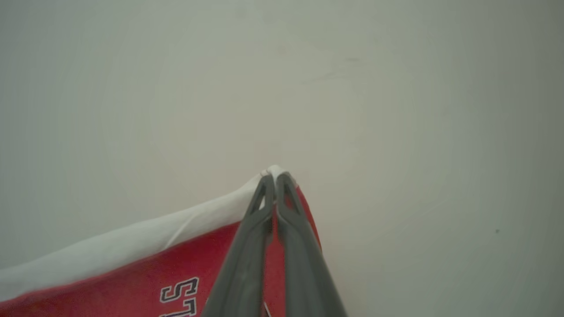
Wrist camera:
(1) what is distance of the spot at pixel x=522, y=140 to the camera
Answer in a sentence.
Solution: Looking through the camera, the spot at pixel x=522, y=140 is about 7.2 in away.
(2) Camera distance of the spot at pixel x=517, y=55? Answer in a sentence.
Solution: The distance from the camera to the spot at pixel x=517, y=55 is 7.4 in.
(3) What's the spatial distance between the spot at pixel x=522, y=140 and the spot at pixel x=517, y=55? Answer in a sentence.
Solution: The estimated distance from the spot at pixel x=517, y=55 to the spot at pixel x=522, y=140 is 3.2 in.
